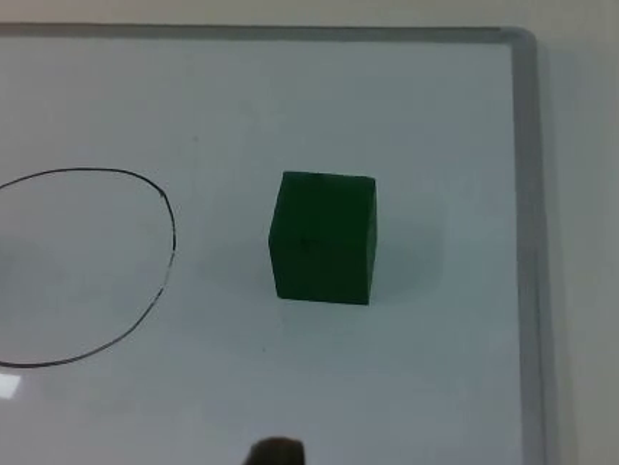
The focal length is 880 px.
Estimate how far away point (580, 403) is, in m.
0.43
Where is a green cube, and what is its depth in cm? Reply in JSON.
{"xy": [322, 231], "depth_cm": 43.6}
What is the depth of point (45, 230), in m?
0.52
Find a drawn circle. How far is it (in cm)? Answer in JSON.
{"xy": [49, 267], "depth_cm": 50.2}
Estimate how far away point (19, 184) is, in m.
0.55
